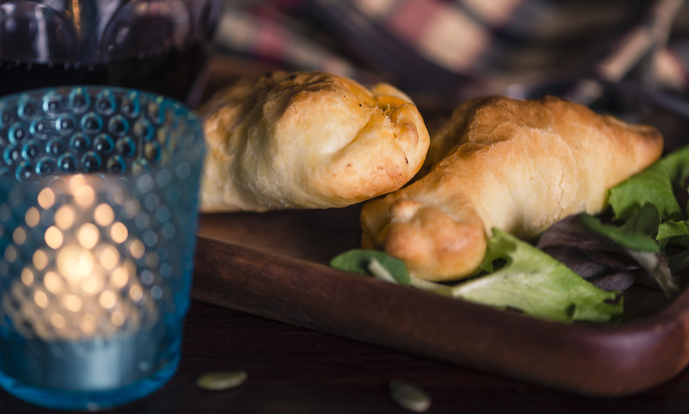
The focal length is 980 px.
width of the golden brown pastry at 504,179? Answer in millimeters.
About 56 mm
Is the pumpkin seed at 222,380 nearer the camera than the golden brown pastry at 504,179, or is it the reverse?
The pumpkin seed
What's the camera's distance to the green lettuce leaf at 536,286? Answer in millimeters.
About 328 mm
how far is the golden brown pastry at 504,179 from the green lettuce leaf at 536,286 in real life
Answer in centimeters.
About 5.0 cm
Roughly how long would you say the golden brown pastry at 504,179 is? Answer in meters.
About 0.117 m
